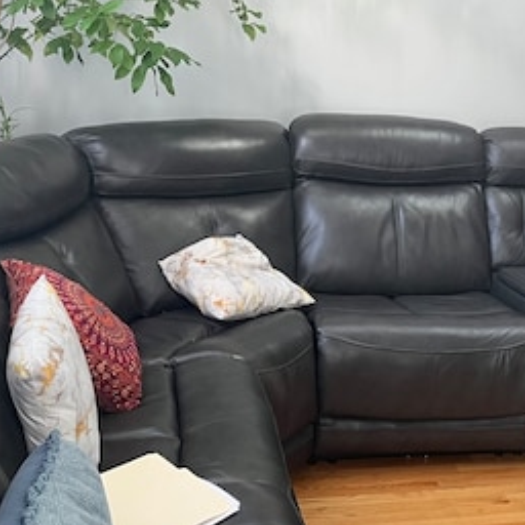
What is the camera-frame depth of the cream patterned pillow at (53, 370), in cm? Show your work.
Edges: (41, 276), (95, 465)
True size across the line of sight ≈ 39.0 cm
Apparent size = √((95 - 41)² + (465 - 276)²) = 197 px
Focal length ≈ 850 px
Distance = focal length · true size / apparent size = 850 · 39.0 / 197 = 168.3 cm
